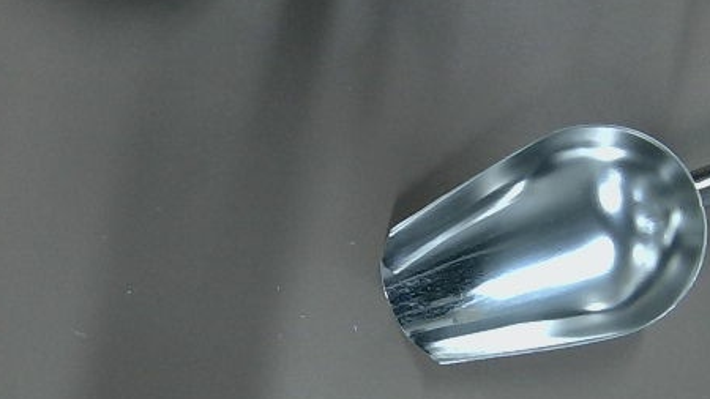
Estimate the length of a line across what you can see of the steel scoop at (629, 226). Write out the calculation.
Physical size ≈ 9.3 cm
Opposite edges: (611, 125), (647, 325)
Apparent size = √((647 − 611)² + (325 − 125)²) = 203 px
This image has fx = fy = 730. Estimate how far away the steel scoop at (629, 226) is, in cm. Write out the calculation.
Depth = focal length × physical size ÷ apparent size = 730 × 9.3 ÷ 203 = 33.4 cm
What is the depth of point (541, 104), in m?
0.366
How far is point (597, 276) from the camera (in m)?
0.346
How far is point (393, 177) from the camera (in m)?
0.367
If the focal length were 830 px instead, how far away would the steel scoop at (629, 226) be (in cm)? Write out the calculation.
Depth = focal length × physical size ÷ apparent size = 830 × 9.3 ÷ 203 = 38.0 cm
